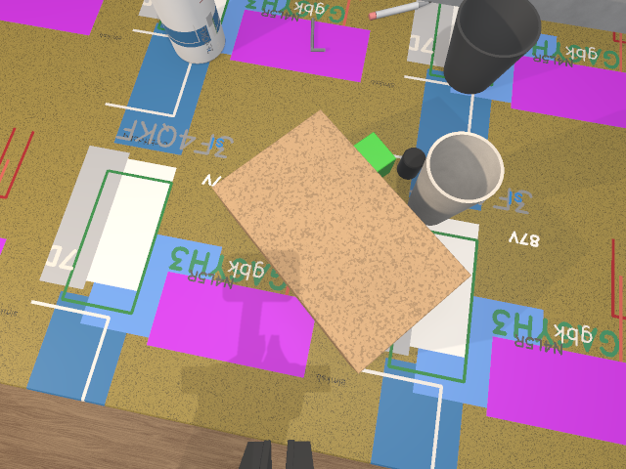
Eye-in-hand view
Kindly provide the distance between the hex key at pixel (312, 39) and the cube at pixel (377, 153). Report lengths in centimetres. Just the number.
19.6
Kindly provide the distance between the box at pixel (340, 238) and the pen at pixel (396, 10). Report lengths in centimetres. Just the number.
34.4
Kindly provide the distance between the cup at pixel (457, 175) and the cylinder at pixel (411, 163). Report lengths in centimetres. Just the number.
5.0
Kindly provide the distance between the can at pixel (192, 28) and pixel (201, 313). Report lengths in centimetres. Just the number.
31.8
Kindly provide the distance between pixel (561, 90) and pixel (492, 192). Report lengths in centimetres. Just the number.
26.2
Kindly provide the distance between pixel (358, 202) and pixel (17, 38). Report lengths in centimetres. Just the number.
50.3
